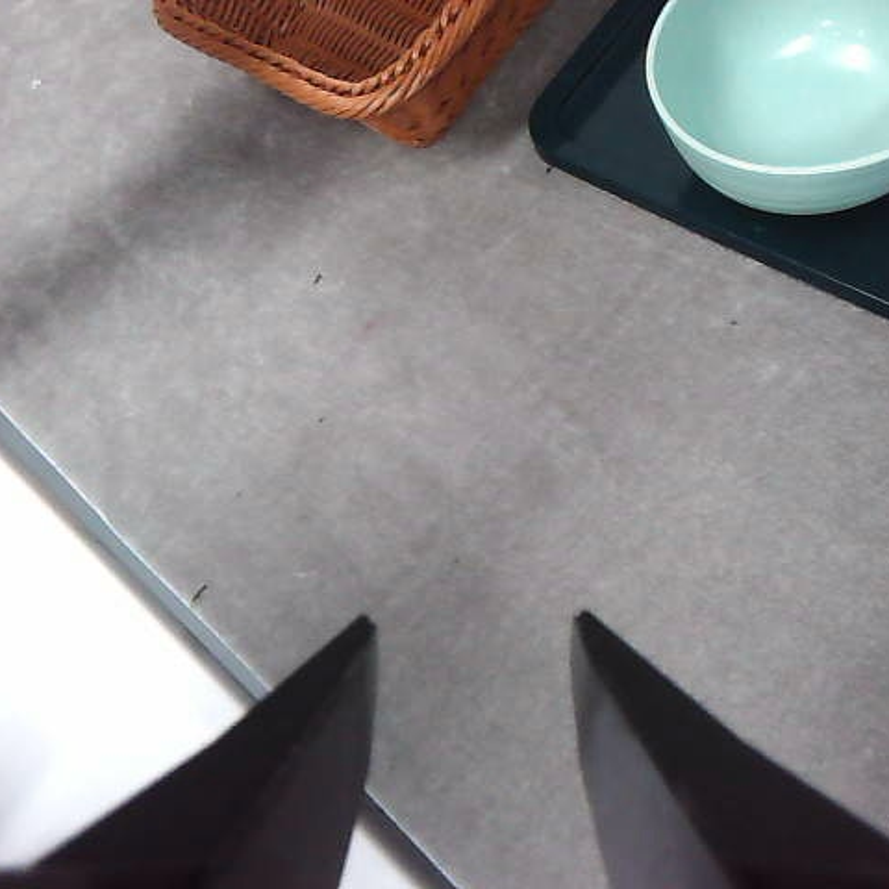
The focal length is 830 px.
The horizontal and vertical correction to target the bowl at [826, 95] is 15 cm right and 8 cm up.
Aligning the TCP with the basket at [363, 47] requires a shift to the left.
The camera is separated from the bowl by 35 cm.
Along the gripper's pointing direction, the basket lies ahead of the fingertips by 39 cm.
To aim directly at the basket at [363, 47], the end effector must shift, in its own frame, up.
